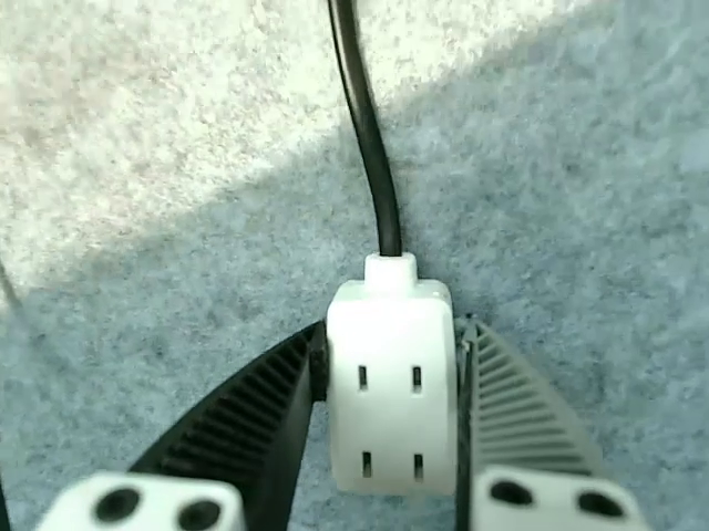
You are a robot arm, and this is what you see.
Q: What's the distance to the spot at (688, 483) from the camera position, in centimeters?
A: 15.2 cm.
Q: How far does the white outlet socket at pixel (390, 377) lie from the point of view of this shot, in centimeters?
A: The camera is 11.2 cm from the white outlet socket at pixel (390, 377).
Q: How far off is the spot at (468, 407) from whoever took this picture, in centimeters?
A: That's 9.7 cm.
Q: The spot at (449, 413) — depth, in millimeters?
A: About 111 mm from the camera.
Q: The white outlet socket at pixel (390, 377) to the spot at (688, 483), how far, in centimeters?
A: Best guess: 11.0 cm.
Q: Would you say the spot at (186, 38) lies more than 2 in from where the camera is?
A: yes
